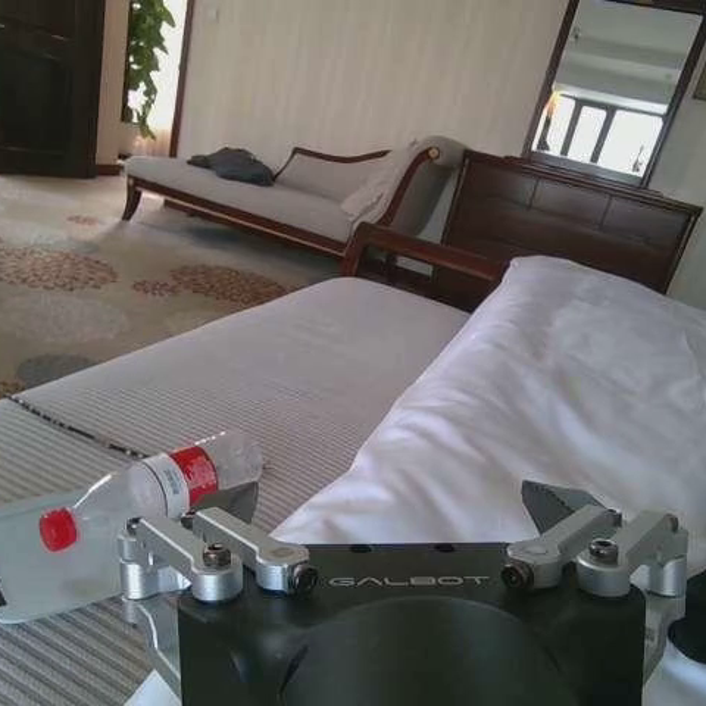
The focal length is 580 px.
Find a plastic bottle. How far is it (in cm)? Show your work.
Location: (166, 484)
Endpoints: (39, 530), (260, 453)
Apparent size = sqrt((260 - 39)^2 + (530 - 453)^2) = 234 px
Physical size ≈ 21.4 cm
Depth = focal length * physical size / apparent size = 580 * 21.4 / 234 = 53.0 cm
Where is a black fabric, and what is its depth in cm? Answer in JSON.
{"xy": [234, 165], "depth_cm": 339.9}
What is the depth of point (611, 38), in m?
2.975
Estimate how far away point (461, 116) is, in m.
3.360
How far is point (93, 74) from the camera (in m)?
4.113
